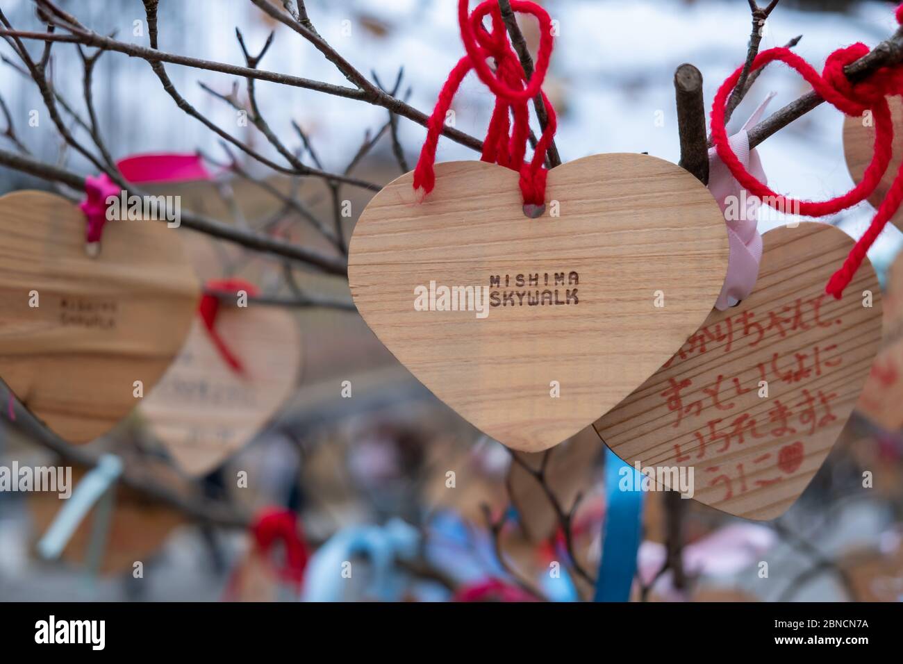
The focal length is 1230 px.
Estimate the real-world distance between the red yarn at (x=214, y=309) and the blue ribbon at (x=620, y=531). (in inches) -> approx. 7 inches
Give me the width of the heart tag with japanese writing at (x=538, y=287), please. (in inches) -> approx. 3 inches
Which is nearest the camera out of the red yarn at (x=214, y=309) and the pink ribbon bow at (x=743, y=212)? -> the pink ribbon bow
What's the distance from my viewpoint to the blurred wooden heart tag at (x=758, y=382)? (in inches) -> approx. 11 inches
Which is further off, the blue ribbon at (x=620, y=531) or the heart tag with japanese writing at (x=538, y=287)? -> the blue ribbon
